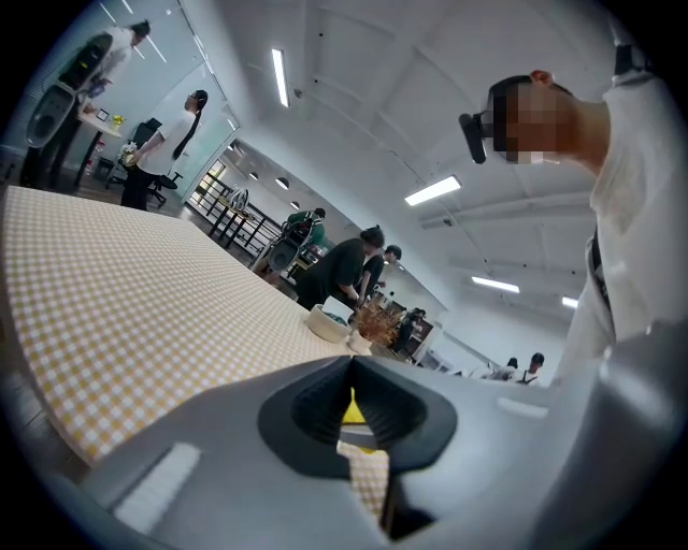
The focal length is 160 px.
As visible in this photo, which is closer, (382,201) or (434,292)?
(382,201)

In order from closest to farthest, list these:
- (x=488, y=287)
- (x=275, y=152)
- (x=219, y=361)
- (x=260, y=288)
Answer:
(x=219, y=361)
(x=260, y=288)
(x=275, y=152)
(x=488, y=287)

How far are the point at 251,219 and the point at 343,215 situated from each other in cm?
207.4

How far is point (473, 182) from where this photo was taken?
6.966 ft

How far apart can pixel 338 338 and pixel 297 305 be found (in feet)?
0.870

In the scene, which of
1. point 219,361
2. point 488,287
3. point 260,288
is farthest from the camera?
point 488,287

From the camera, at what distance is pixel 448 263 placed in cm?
449.8

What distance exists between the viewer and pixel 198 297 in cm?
32.4

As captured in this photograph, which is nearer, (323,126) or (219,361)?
(219,361)

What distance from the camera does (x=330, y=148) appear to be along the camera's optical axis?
10.877ft

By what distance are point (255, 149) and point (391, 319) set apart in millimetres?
4646

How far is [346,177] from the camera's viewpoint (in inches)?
140.32

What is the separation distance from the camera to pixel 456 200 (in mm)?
2712

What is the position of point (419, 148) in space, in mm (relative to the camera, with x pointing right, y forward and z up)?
(1303, 2357, 2286)

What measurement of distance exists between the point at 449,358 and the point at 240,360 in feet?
18.010

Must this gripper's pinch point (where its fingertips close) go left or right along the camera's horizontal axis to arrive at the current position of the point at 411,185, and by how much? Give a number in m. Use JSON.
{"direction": "right", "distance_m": 1.433}

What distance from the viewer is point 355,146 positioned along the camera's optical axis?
326.3 centimetres

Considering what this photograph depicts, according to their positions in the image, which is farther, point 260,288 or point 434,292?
point 434,292

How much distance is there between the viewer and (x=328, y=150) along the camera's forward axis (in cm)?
332.5

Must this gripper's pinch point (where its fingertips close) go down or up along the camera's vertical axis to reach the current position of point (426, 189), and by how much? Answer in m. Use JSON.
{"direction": "up", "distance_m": 1.340}

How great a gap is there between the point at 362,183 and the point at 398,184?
863mm

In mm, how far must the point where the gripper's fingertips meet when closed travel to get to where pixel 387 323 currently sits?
604

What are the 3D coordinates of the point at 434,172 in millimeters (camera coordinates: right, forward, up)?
(1658, 2571, 1951)

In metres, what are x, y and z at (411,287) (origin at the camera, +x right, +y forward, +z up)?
(2.162, 5.310, -0.453)

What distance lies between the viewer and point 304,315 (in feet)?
2.364

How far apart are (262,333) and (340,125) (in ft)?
14.078

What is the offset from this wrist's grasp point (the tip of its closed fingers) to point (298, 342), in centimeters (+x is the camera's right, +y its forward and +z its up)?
(-17.0, 38.1, -16.9)
